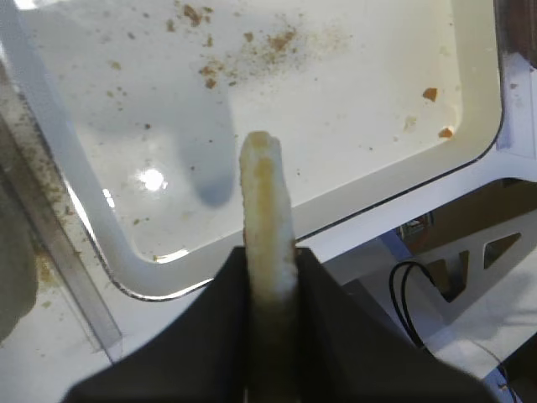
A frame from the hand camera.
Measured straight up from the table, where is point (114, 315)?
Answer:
approximately 0.0 cm
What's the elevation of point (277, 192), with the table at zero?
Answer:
approximately 13.5 cm
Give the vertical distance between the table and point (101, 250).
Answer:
approximately 2.6 cm
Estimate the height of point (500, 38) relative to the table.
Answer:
approximately 2.4 cm
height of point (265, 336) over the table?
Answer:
approximately 15.1 cm
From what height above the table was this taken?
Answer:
approximately 22.8 cm
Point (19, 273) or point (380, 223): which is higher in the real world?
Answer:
point (19, 273)
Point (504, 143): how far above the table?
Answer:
approximately 1.5 cm
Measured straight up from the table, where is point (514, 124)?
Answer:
approximately 2.5 cm
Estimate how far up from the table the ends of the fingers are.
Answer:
approximately 12.6 cm
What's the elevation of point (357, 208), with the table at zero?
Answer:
approximately 2.3 cm
